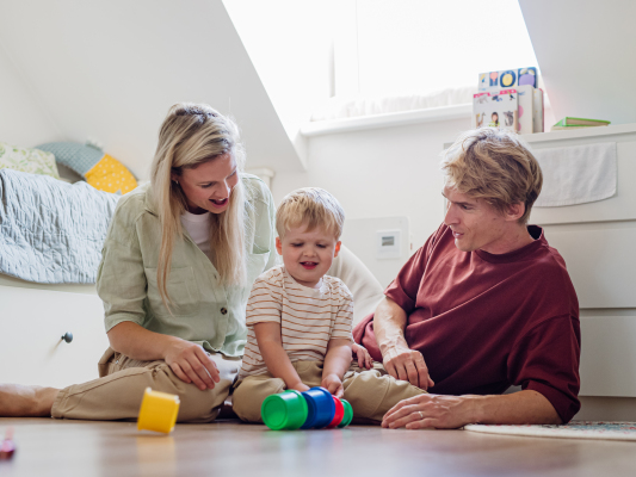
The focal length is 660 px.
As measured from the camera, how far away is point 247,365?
4.56ft

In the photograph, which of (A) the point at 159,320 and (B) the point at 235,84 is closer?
(A) the point at 159,320

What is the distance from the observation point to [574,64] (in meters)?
2.14

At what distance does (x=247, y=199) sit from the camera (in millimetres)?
1667

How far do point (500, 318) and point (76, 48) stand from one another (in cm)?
237

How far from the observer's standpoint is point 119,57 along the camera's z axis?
2.87m

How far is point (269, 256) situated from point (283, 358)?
1.57 ft

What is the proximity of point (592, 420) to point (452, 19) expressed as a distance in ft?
6.39

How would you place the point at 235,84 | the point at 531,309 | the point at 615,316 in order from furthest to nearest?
the point at 235,84 → the point at 615,316 → the point at 531,309

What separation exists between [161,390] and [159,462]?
0.52 meters

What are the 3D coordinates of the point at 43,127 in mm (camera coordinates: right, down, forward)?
(-1361, -553, 3279)

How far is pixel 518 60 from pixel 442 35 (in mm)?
366

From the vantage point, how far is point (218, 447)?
91 centimetres

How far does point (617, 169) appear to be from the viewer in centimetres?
164

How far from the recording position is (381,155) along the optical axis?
283cm

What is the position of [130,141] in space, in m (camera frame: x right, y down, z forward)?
(-0.91, -0.47, 3.20)

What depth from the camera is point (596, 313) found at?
1635 mm

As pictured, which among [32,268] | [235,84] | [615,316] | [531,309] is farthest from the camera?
[235,84]

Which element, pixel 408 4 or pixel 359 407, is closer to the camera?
pixel 359 407

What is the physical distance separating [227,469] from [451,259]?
0.91 m

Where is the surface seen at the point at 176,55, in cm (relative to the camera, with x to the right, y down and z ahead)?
(-59, -76, 275)

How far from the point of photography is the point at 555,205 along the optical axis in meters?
1.70

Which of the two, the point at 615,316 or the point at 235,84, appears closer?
the point at 615,316
